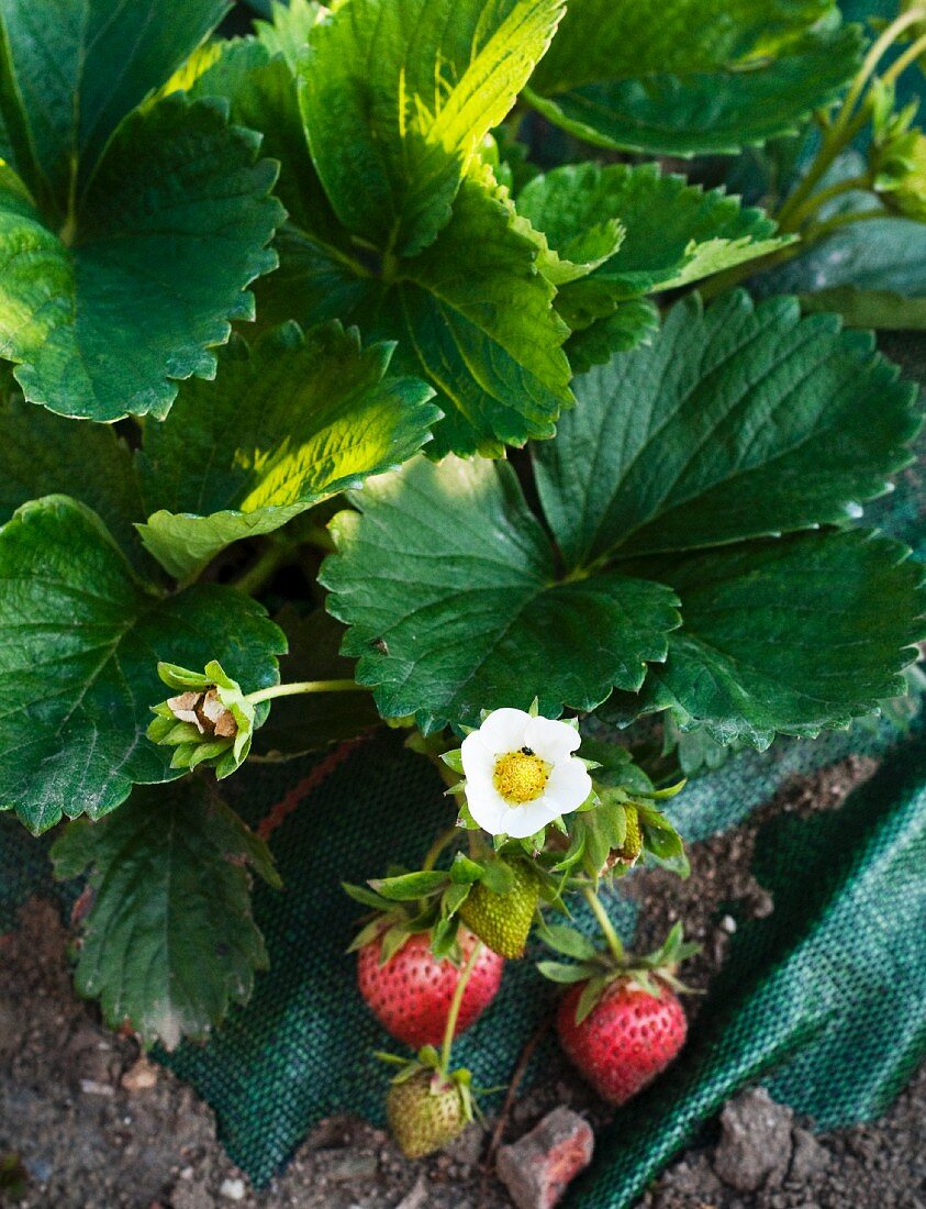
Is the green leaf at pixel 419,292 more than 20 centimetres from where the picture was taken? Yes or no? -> yes
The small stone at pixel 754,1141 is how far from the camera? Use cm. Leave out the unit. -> 42.6
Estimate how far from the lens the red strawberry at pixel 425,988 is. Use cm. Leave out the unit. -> 41.6
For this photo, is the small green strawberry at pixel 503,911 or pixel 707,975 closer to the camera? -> small green strawberry at pixel 503,911
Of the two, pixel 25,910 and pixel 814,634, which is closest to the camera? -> pixel 814,634
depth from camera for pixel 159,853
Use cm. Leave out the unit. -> 42.2
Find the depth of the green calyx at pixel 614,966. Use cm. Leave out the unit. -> 43.0
